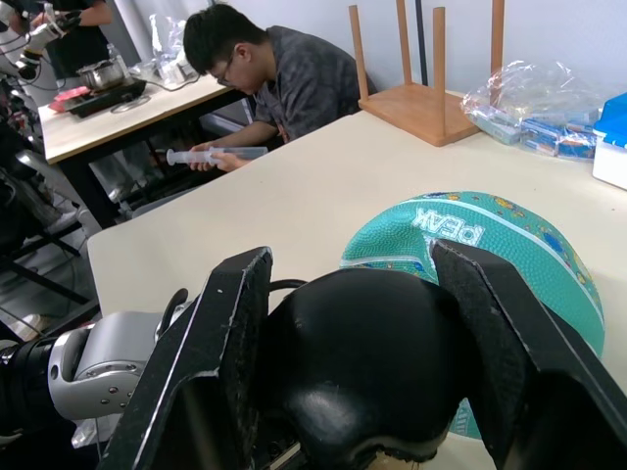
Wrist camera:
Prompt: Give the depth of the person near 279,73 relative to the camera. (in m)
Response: 1.088 metres

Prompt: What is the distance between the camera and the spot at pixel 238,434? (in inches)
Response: 2.4 inches

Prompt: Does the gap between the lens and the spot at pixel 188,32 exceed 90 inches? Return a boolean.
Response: False

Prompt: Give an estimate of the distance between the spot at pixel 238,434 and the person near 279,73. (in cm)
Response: 113.8 centimetres

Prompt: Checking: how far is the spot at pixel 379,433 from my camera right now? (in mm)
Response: 62 millimetres

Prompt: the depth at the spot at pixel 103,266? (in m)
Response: 0.614 metres

